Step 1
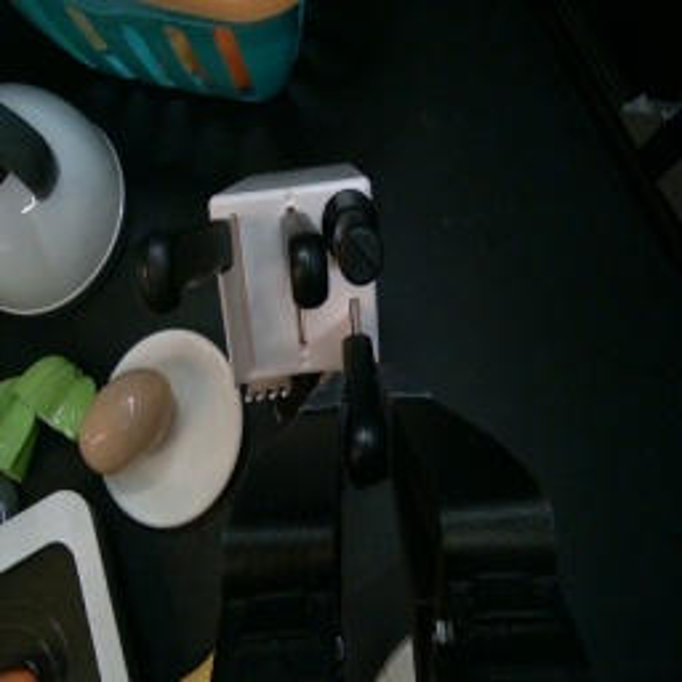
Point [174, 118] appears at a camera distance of 30.5 cm.
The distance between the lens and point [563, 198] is 29.6 cm.
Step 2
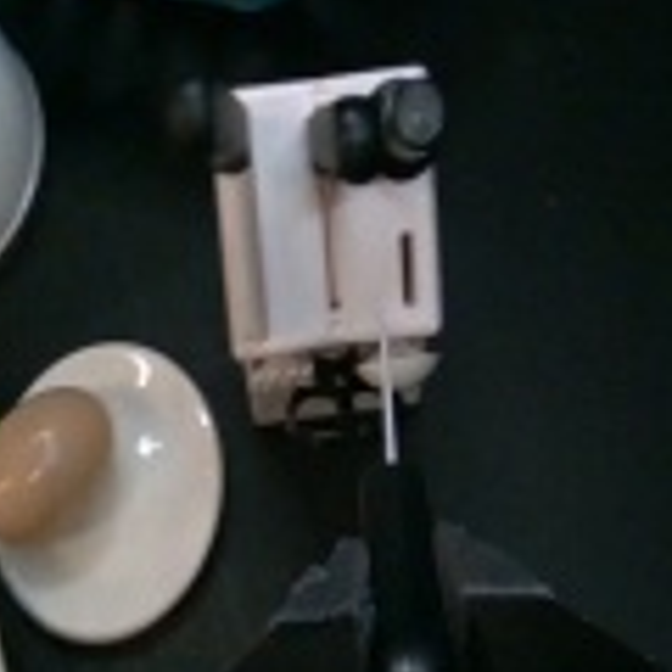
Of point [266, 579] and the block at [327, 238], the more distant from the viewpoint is point [266, 579].
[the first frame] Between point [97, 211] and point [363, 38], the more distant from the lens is point [363, 38].
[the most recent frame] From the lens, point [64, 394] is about 34.3 cm away.
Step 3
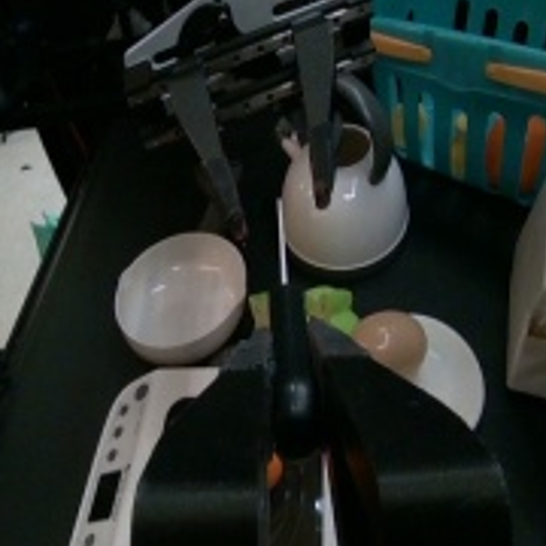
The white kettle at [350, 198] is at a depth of 39.3 cm.
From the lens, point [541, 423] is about 31.6 cm away.
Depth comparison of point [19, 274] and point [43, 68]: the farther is point [19, 274].
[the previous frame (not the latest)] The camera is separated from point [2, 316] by 38.8 cm.
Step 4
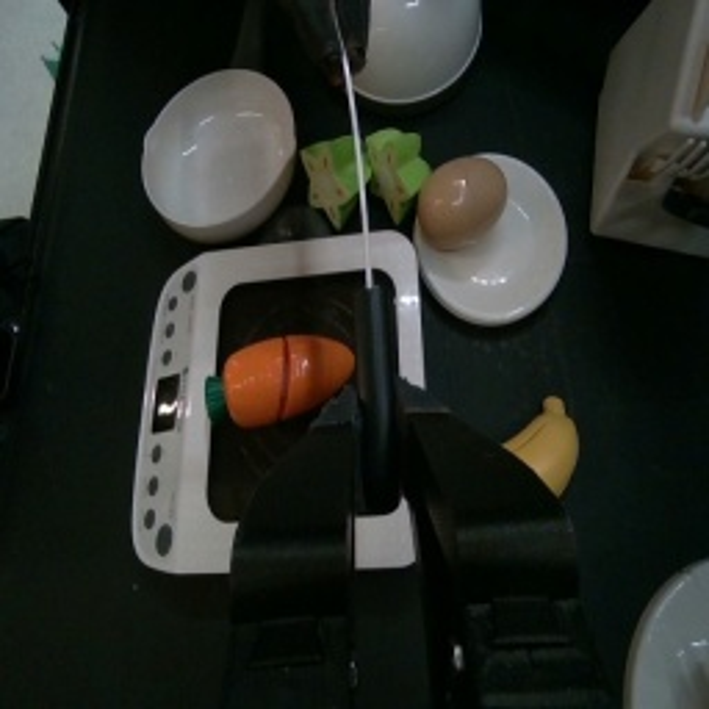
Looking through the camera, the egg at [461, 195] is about 26.1 cm away.
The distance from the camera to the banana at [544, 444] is 23.7 cm.
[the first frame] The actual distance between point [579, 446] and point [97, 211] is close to 33.5 cm.
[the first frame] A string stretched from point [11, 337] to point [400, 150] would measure 28.6 cm.
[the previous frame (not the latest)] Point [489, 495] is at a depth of 7.2 cm.
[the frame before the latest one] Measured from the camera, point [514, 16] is 48.6 cm away.
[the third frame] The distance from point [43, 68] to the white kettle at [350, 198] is 57.0 cm.
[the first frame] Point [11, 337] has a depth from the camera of 28.0 cm.
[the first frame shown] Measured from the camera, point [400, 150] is 30.3 cm away.
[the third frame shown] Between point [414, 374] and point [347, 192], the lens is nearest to point [414, 374].
